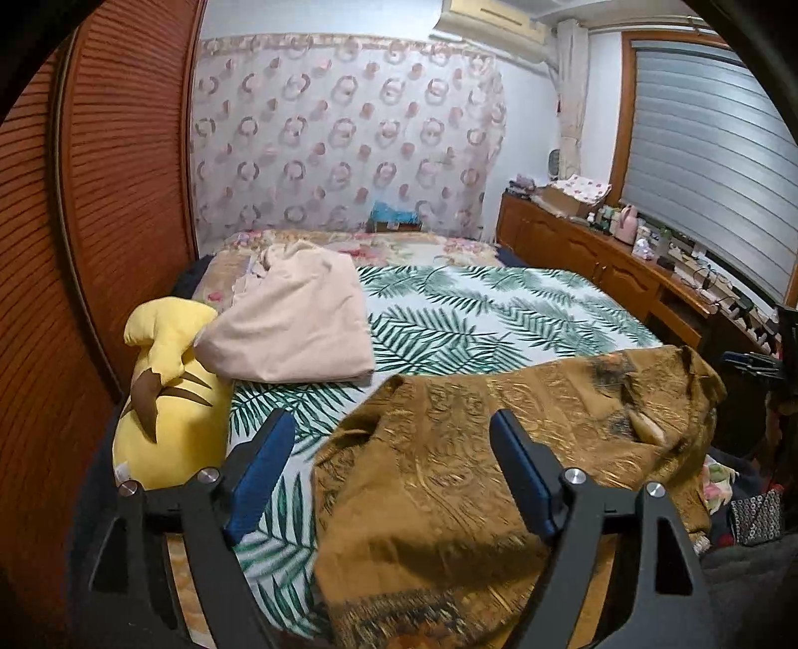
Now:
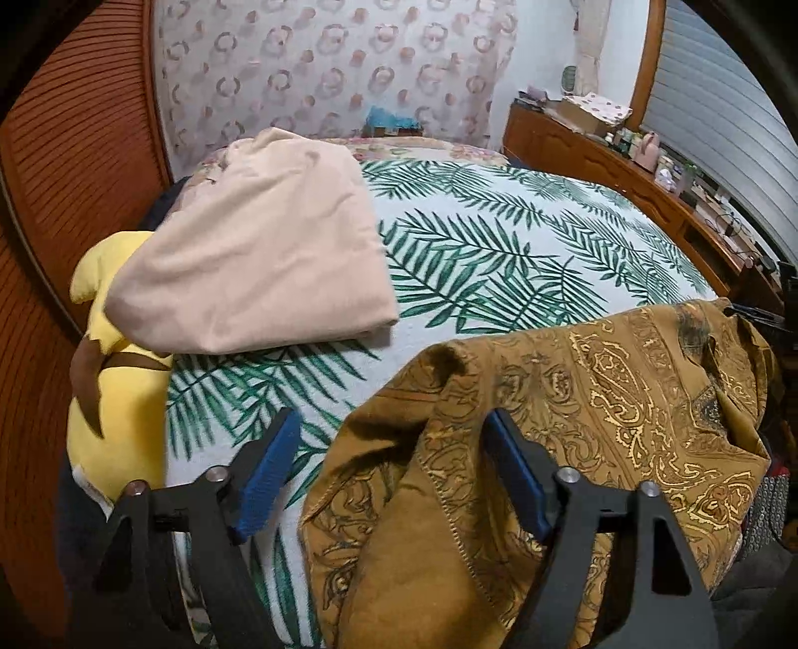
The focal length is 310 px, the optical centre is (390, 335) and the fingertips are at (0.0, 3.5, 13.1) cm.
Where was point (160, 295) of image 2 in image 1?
[236, 344]
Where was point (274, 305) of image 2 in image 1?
[303, 358]
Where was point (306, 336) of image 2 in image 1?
[321, 377]
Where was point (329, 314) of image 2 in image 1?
[335, 366]
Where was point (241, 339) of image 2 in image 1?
[283, 375]
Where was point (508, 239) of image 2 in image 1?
[458, 324]
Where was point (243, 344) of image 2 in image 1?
[284, 378]
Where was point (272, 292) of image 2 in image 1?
[302, 351]
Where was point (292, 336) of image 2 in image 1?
[313, 377]
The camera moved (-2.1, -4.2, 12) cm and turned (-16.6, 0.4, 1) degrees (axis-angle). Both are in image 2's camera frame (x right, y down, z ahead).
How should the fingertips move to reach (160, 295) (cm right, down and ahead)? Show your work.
Match in image 1: (236, 344)
Lens distortion: too large to triangulate
Estimated depth ≈ 13.6 cm
Right of the camera ≈ -12.8 cm
Down from the camera ≈ -2.2 cm
From the fingertips = (right, down, depth) − fingertips = (-12.8, -2.2, 13.6) − (0.0, 3.5, 13.1) = (-12.8, -5.7, 0.5) cm
Between the fingers? no
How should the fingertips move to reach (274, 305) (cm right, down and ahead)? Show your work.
Match in image 1: (303, 358)
Lens distortion: too large to triangulate
Estimated depth ≈ 15.7 cm
Right of the camera ≈ -6.2 cm
Down from the camera ≈ -1.6 cm
From the fingertips = (right, down, depth) − fingertips = (-6.2, -1.6, 15.7) − (0.0, 3.5, 13.1) = (-6.2, -5.1, 2.6) cm
Between the fingers? no
